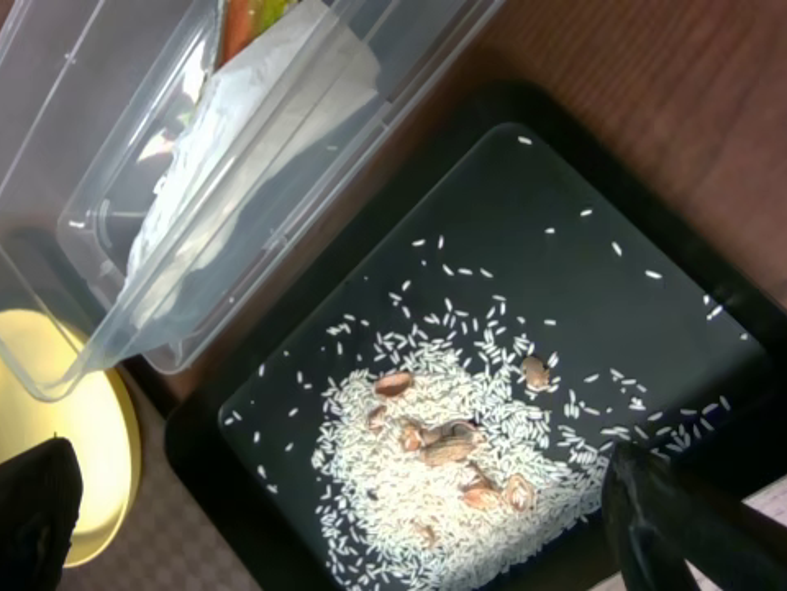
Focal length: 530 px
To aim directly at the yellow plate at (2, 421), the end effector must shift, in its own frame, down.
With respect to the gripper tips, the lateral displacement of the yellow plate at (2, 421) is 26.0 centimeters left.
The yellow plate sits 41.0 centimeters from the camera.
